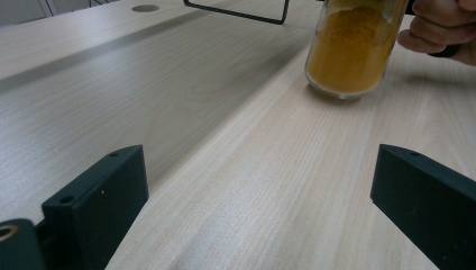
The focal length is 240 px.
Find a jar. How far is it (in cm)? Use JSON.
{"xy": [353, 47], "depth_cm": 22.3}
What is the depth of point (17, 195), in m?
0.174
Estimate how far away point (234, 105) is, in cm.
26.6
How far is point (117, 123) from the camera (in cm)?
23.7
